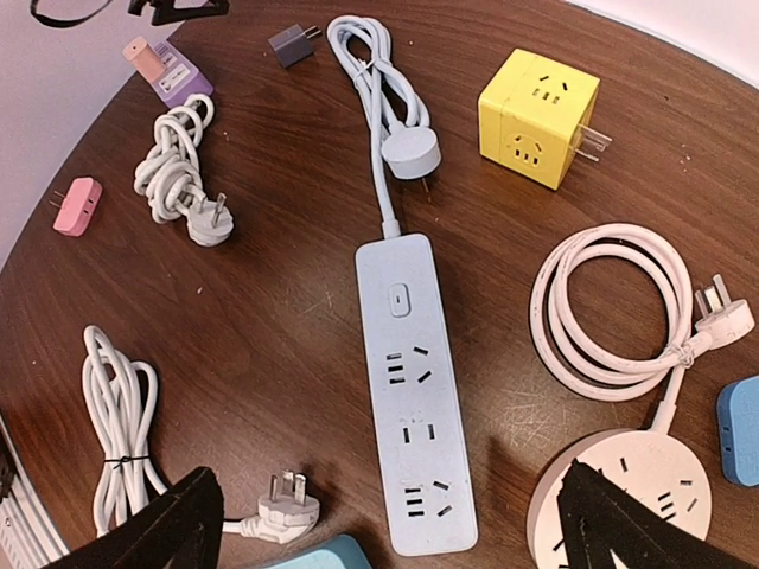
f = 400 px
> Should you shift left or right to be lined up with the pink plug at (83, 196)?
left
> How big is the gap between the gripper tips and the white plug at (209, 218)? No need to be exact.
234 mm
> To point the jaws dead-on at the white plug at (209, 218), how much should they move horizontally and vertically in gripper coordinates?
left by 126 mm / up by 22 mm
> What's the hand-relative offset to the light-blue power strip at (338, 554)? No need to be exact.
left by 26 mm / down by 115 mm / forward by 42 mm
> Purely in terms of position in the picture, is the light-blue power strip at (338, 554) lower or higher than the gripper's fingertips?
lower
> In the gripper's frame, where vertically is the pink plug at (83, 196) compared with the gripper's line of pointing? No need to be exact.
up by 34 mm
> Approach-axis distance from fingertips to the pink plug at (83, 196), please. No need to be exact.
288 mm
